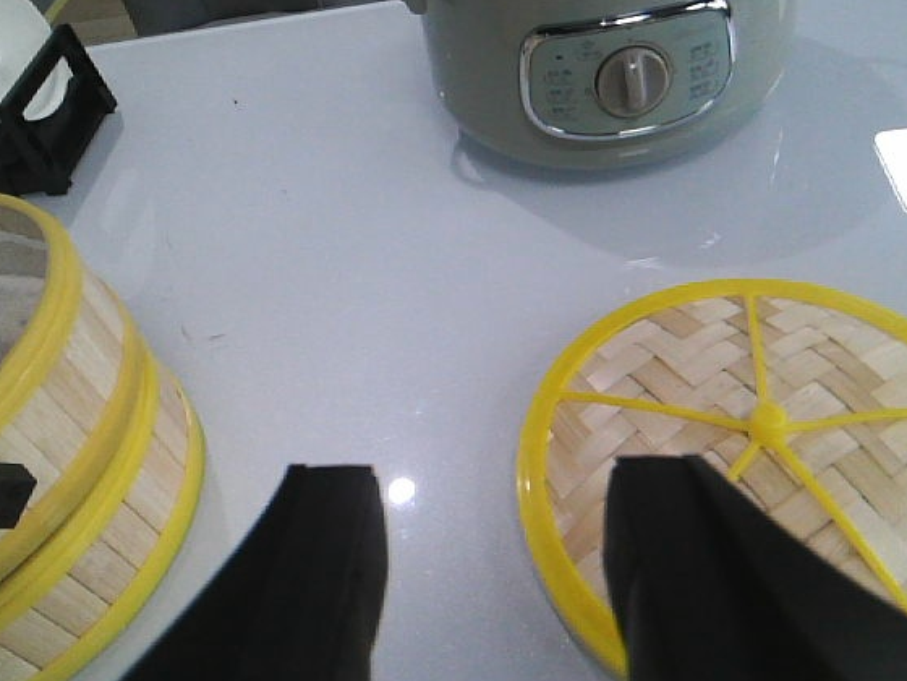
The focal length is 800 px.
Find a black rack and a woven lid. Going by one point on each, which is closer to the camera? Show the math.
Black rack: pixel (18, 158), depth ~ 61.0 cm
Woven lid: pixel (843, 417), depth ~ 34.5 cm
Depths: 34.5 < 61.0
Closer to the camera: woven lid
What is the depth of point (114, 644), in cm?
36.8
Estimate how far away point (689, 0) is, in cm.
43.0
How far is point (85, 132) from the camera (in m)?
0.655
